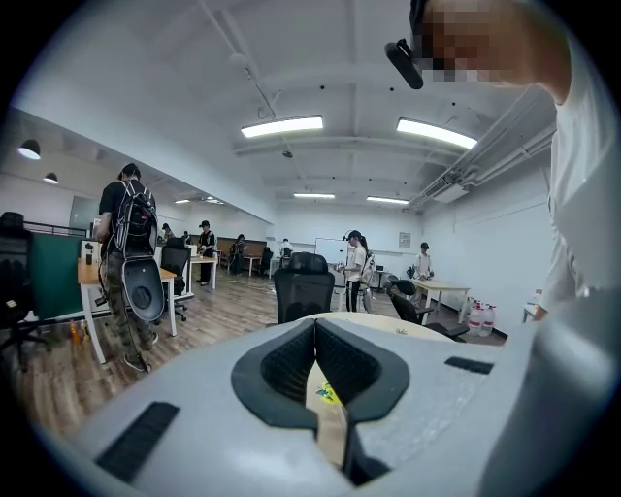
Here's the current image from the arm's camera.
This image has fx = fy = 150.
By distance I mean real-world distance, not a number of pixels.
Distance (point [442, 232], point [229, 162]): 6.54 metres
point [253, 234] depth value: 6.12 metres
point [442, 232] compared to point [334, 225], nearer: point [442, 232]
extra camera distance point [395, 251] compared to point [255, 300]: 2.05 metres
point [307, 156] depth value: 3.55 metres
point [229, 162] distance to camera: 3.18 metres
